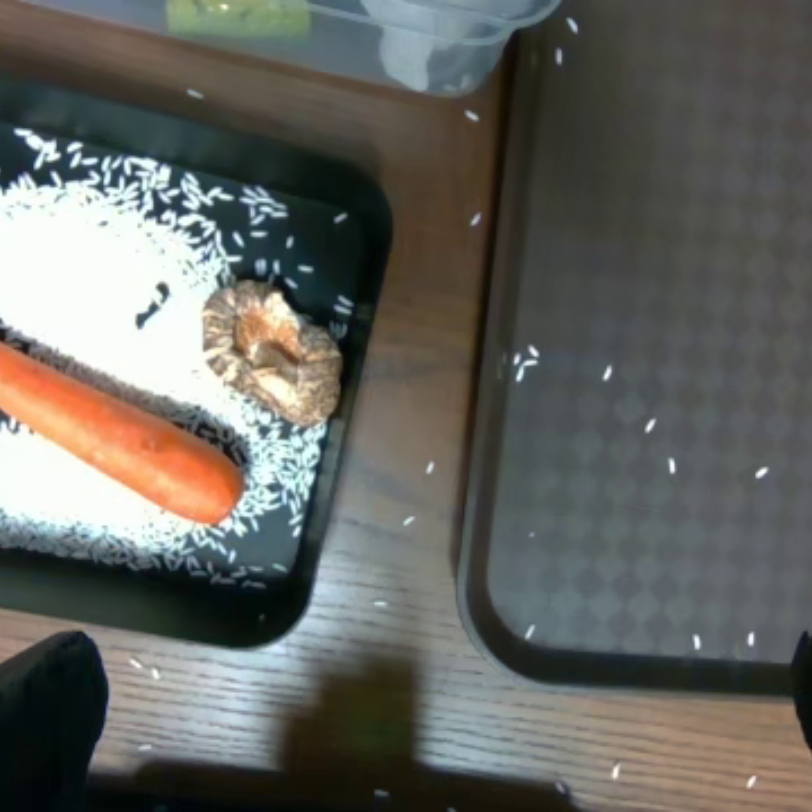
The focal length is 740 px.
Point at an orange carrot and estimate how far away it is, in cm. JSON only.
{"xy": [143, 452], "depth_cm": 27.5}
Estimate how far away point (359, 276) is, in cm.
30.6
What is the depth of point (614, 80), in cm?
31.5
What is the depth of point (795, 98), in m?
0.324
